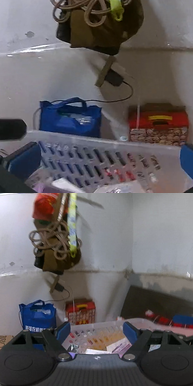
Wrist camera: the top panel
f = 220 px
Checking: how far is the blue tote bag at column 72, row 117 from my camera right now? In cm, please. Estimated at 85.0 cm.
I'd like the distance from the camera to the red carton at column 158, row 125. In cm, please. Estimated at 89.6 cm.
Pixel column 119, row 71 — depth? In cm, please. I'd estimate 86.6 cm.
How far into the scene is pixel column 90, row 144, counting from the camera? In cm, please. Approximately 30.8 cm.
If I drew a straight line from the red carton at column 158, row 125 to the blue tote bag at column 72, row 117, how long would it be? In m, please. ~0.360 m
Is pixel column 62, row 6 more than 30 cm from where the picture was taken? Yep.
